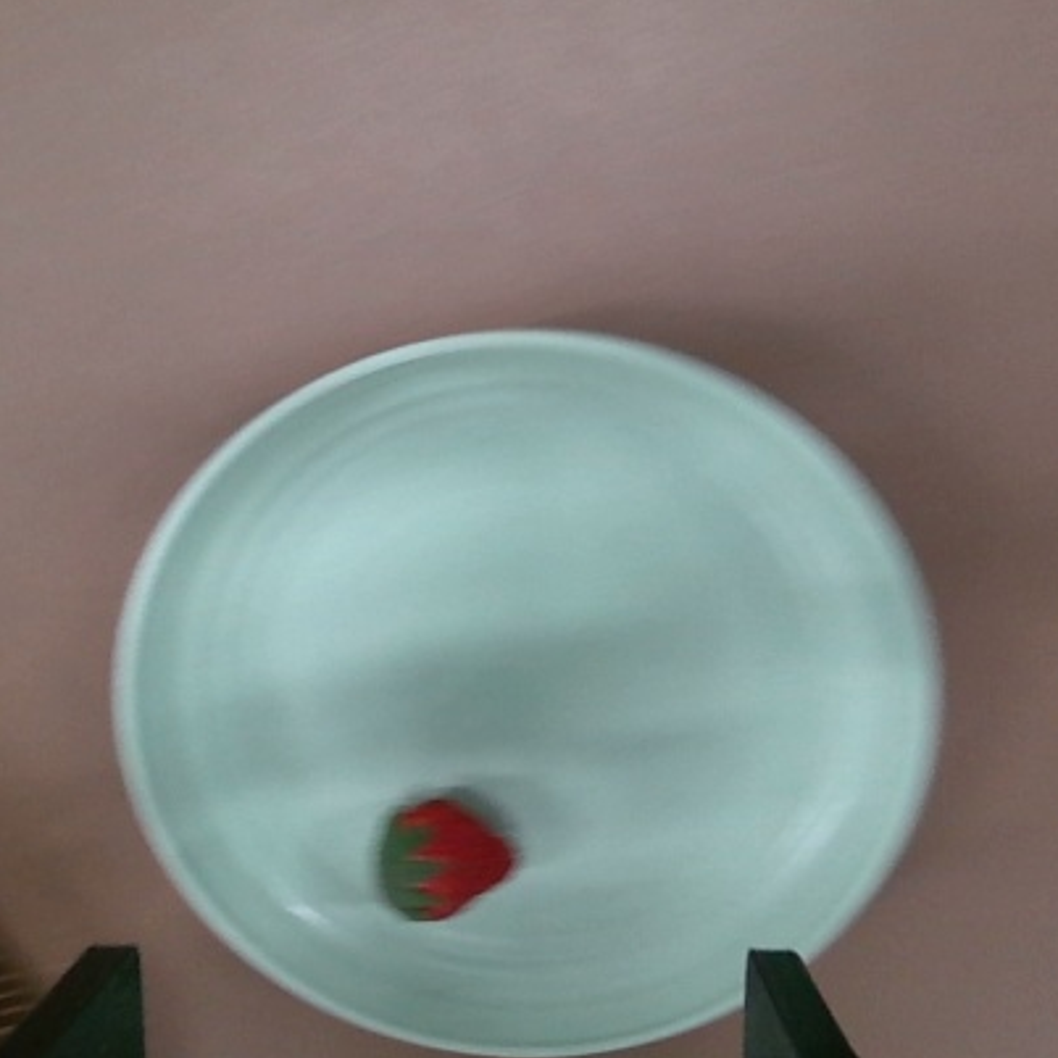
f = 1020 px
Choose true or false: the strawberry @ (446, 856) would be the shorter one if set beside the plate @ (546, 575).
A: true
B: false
A
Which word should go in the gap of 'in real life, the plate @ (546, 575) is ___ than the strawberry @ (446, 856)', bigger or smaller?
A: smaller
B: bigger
B
